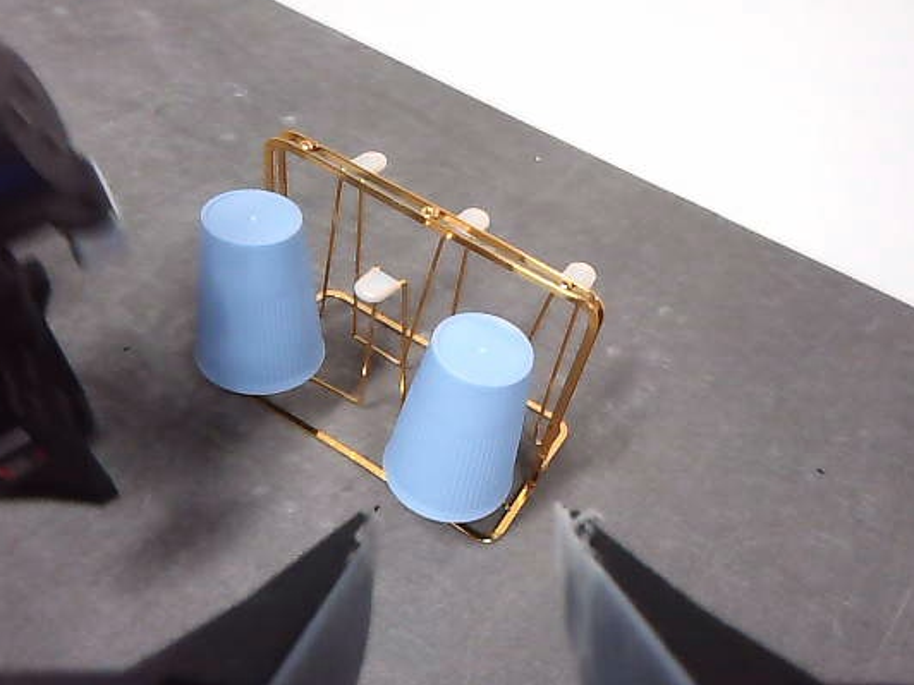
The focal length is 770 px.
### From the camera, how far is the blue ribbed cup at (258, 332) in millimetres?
Approx. 439 millimetres

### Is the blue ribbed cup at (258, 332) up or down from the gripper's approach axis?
Down

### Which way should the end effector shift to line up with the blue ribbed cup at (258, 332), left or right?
Left

